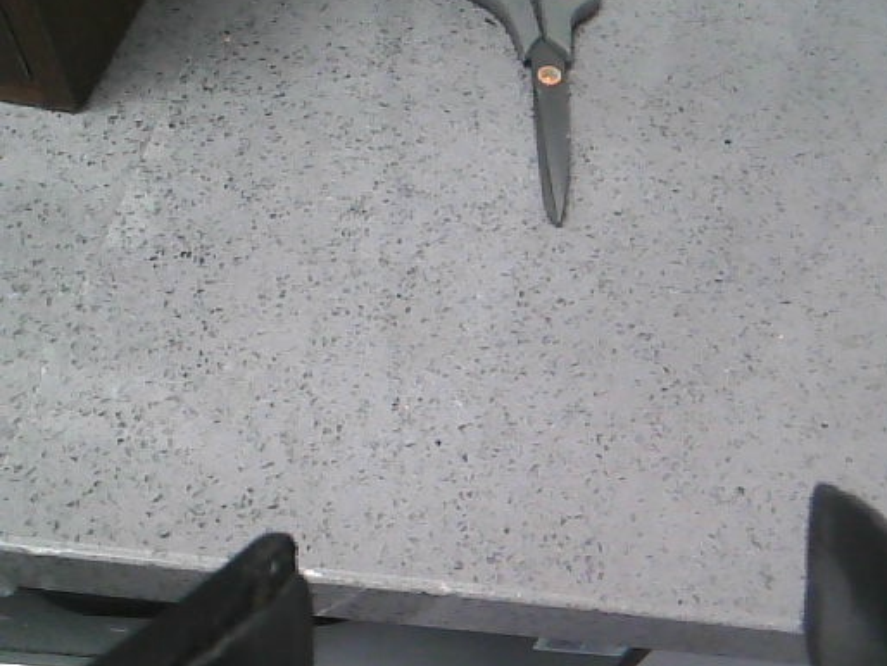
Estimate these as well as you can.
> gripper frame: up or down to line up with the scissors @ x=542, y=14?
up
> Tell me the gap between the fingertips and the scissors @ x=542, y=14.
approx. 342 mm
